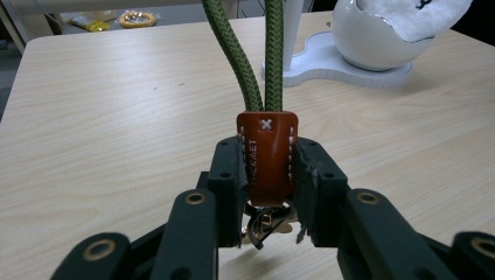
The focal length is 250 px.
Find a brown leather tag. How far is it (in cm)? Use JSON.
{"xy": [266, 128], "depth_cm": 9.3}
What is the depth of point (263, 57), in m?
0.393
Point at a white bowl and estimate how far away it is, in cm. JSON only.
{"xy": [374, 49], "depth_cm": 31.9}
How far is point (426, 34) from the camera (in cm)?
31.0
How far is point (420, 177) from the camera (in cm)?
24.3
